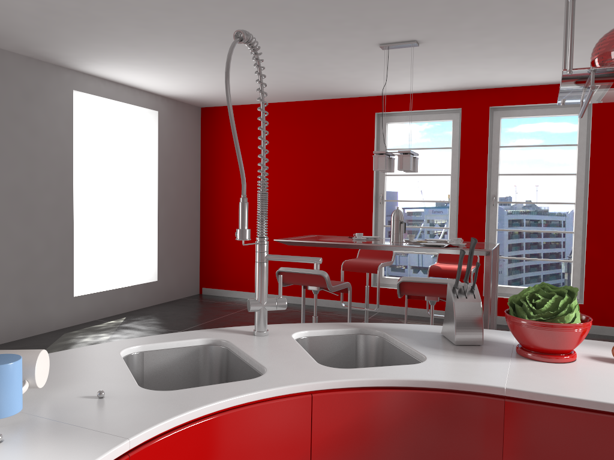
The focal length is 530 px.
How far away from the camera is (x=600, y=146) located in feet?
17.8

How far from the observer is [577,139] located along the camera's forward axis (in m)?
5.62

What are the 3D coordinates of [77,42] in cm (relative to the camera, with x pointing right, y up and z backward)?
(-190, 156, -440)

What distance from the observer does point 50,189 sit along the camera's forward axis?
5149mm

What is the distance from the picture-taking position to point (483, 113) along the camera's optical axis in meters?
5.88

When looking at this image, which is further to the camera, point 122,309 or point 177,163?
point 177,163

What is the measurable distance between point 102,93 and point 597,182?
17.3 ft

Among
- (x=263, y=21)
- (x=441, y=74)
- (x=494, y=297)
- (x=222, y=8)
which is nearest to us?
(x=222, y=8)

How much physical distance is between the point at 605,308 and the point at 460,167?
2.10 metres

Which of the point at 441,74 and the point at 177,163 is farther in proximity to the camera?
the point at 177,163

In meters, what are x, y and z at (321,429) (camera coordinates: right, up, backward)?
(0.04, -0.48, -1.27)

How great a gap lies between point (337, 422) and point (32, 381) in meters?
0.68

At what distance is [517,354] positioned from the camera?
153 cm

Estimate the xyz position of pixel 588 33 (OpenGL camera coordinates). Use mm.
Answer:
(2086, 1460, -3940)

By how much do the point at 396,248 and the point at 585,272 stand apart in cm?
272

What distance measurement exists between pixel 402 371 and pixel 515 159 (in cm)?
510

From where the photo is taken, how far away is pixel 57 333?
202 inches

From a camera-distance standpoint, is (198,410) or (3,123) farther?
(3,123)

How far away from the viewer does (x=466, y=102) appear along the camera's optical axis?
594 cm

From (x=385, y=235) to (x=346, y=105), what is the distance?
166 cm

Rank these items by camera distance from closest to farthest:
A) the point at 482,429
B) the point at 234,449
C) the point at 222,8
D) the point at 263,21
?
the point at 234,449 < the point at 482,429 < the point at 222,8 < the point at 263,21

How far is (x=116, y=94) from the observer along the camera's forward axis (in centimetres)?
589

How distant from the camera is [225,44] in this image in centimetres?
438
